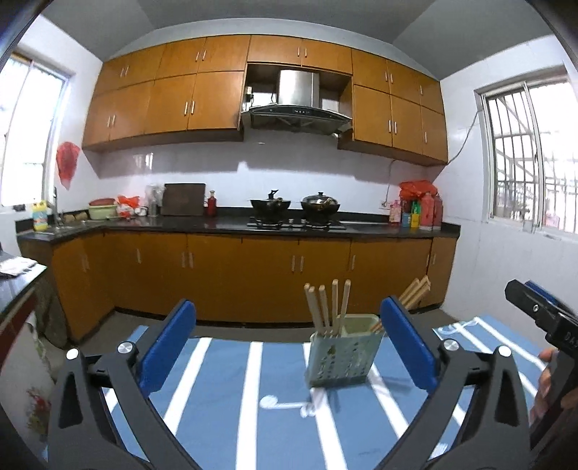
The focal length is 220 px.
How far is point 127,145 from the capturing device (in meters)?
1.601

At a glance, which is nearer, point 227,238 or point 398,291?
point 227,238

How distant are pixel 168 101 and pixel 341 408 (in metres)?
2.065

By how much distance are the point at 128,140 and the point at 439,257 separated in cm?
300.2

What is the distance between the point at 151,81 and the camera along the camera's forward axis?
1313mm

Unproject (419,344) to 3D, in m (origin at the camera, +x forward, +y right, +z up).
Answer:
(0.072, 0.054, -0.045)

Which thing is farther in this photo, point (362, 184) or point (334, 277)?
point (362, 184)

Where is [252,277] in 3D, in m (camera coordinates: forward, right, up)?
(1.501, -0.247, -0.294)

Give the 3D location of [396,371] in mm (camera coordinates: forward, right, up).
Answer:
(401, 250, -319)

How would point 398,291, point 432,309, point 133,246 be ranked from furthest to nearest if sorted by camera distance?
point 432,309 > point 398,291 > point 133,246

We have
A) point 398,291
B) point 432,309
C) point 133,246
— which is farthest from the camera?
point 432,309

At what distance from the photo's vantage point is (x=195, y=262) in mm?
1430

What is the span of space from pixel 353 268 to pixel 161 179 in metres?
1.875

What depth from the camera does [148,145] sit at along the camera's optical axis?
1.725m

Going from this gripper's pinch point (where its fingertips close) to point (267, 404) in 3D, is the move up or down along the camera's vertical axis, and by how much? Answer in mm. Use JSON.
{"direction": "down", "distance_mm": 279}

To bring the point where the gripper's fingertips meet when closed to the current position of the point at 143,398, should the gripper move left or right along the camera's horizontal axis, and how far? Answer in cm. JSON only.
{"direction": "left", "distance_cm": 4.5}

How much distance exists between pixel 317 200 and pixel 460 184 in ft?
4.756

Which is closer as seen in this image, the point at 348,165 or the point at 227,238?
the point at 227,238

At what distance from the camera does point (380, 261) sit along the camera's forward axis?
160.3 centimetres

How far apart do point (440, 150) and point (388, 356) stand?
6.999 feet

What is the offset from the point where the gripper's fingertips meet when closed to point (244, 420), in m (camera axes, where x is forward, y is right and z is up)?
(0.148, -0.075, -0.284)

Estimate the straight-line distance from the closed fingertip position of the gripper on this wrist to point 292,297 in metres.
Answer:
1.495

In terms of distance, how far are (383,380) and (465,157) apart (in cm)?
213.2

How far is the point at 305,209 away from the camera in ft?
5.748

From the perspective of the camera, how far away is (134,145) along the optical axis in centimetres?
166.6

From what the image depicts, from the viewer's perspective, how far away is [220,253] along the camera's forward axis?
144.2 centimetres

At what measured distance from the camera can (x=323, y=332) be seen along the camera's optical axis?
1.115ft
